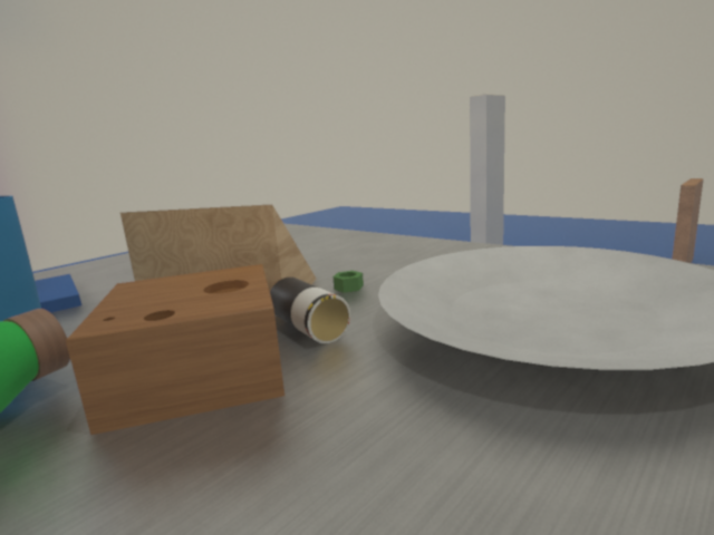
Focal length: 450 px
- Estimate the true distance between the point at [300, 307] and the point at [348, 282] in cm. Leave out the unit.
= 8.3
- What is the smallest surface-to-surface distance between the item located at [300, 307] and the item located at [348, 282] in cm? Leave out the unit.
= 3.9
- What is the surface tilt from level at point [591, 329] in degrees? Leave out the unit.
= 0
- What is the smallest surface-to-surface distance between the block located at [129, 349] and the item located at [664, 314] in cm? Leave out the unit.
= 5.6
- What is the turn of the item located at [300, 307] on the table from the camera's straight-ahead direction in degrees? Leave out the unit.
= 34
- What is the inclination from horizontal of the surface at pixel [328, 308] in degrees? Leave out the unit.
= 90
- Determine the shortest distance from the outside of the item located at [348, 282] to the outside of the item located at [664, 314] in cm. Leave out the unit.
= 3.4
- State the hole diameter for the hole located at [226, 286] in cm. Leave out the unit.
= 2.1
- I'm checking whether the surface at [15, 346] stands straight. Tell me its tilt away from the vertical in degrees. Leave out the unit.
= 25
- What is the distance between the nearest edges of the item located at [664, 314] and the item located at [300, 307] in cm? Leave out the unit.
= 1.7
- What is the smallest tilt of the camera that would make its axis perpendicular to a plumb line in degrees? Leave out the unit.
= 15
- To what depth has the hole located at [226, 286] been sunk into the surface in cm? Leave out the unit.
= 0.4
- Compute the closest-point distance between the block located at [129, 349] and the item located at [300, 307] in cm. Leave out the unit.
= 0.5
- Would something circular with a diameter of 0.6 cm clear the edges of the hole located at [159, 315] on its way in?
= yes
